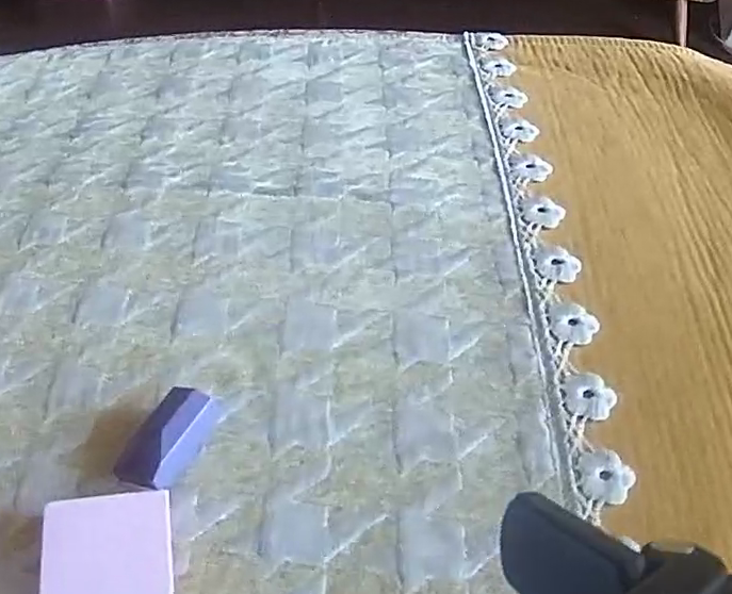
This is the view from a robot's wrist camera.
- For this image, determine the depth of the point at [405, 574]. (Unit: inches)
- About 9.2 in
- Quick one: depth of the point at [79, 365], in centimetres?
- About 29.4 cm
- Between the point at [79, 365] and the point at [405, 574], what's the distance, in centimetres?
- About 15.0 cm
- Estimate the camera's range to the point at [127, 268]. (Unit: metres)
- About 0.334 m
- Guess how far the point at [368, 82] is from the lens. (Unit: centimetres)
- About 44.7 cm
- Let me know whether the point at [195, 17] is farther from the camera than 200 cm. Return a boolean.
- False
